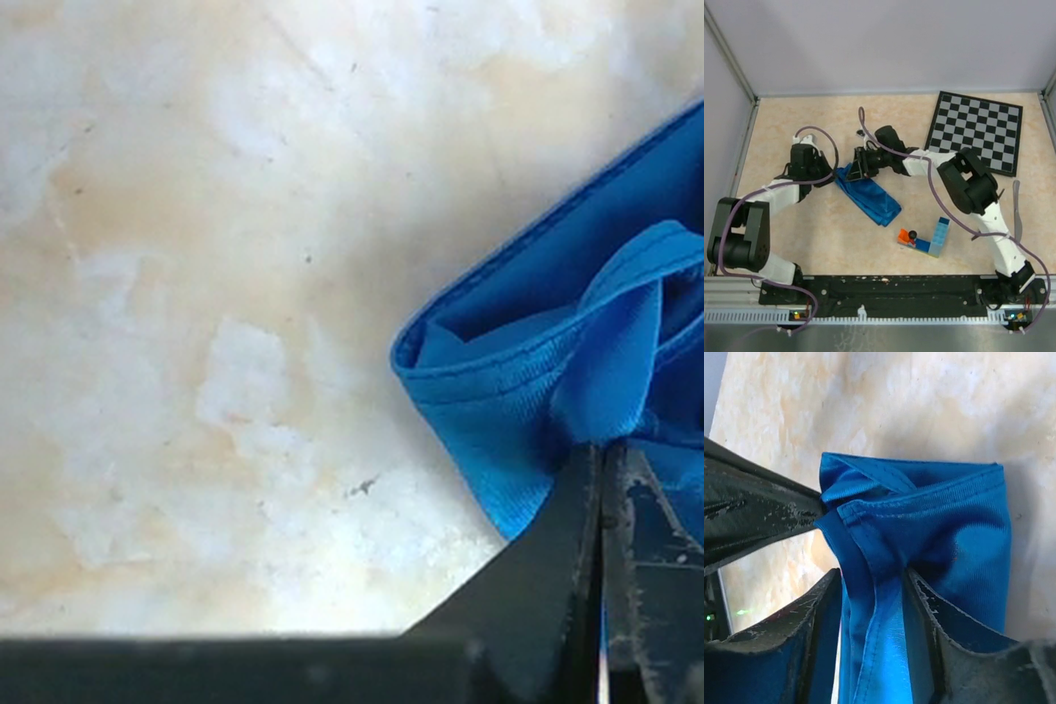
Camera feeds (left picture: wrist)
<question>I want to know how far the napkin at pixel column 630, row 312 is from the camera. Answer in centimeters. Tell me briefly.</question>
<answer>About 14.8 cm from the camera.</answer>
<question>distance from camera to pixel column 171, row 353 (centimeters)? Tell me briefly.</question>
<answer>Close to 16.6 cm.</answer>
<question>how far apart pixel column 157, row 376 and the napkin at pixel column 630, row 312
Answer in centimeters. Tell me briefly.</question>
<answer>Roughly 7.5 cm.</answer>
<question>Please tell me the depth of pixel column 696, row 139 as seen from the camera. Answer in centimeters. Tell me briefly.</question>
<answer>Maybe 17.1 cm.</answer>
<question>Say the depth of pixel column 569, row 240. Answer in centimeters. Answer in a sentence.</question>
<answer>I'd say 16.7 cm.</answer>
<question>the depth at pixel column 319, row 355 (centimeters)? Tell me briefly.</question>
<answer>About 17.1 cm from the camera.</answer>
